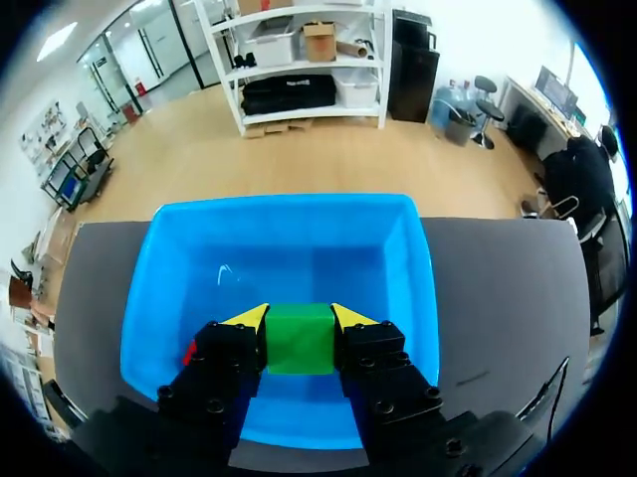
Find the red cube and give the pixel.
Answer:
[190,350]

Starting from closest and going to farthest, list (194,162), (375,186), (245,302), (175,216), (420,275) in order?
(420,275), (175,216), (245,302), (375,186), (194,162)

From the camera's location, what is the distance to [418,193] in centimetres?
110.9

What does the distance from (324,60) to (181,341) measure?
4.624 ft

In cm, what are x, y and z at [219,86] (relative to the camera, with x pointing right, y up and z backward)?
(-127.7, 211.2, -233.5)

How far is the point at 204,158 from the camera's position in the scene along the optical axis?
1480mm

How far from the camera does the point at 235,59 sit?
1.066 m

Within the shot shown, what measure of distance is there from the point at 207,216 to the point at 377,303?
166 millimetres

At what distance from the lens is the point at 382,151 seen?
1.298 meters

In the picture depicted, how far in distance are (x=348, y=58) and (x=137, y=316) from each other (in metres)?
1.507

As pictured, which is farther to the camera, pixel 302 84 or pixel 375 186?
pixel 302 84

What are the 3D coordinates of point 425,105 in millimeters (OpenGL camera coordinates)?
(957, 1025, -1286)

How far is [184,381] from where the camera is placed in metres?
0.050

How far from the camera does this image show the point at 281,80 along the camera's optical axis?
1333mm

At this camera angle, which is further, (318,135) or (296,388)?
(318,135)

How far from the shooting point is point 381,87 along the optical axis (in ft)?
3.845

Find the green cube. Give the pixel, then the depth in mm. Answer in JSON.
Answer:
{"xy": [300, 343], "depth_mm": 91}

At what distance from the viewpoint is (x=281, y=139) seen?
4.785 ft

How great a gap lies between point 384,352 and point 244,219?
140 millimetres

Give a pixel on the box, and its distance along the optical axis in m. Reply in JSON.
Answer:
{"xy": [200, 239], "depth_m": 0.196}
